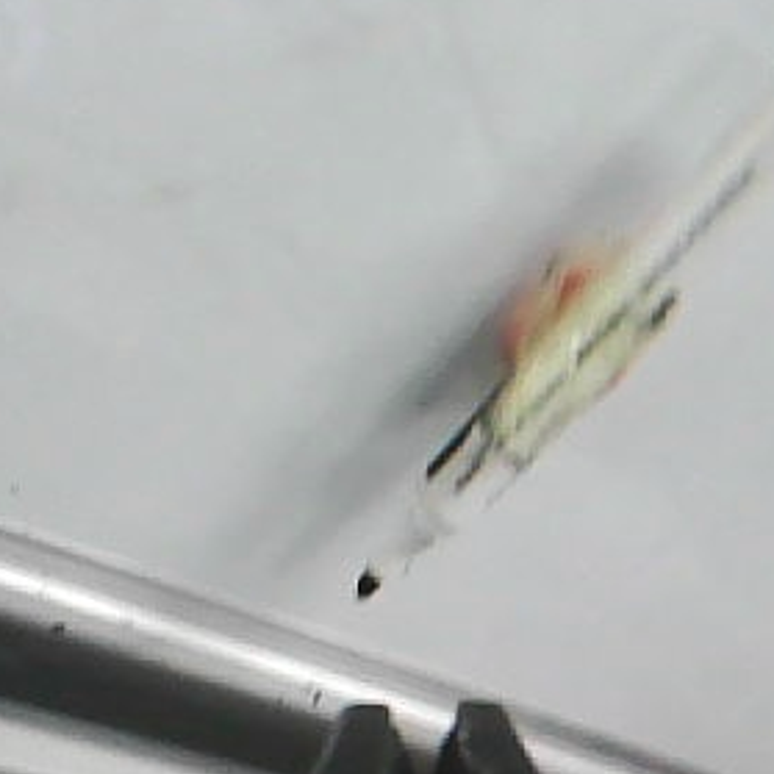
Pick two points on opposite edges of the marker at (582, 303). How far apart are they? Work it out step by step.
Physical size ≈ 2.4 cm
Edges: (548, 269), (634, 356)
Size in pixels = √((634 - 548)² + (356 - 269)²) = 122 px
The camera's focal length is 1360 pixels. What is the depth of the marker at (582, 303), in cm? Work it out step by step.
Distance from the camera = focal length × physical size / size in pixels = 1360 × 2.4 / 122 = 26.8 cm
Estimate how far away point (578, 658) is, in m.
0.33
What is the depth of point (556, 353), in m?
0.26
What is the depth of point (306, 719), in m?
0.32
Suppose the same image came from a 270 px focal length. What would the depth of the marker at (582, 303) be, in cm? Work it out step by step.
Distance from the camera = focal length × physical size / size in pixels = 270 × 2.4 / 122 = 5.3 cm
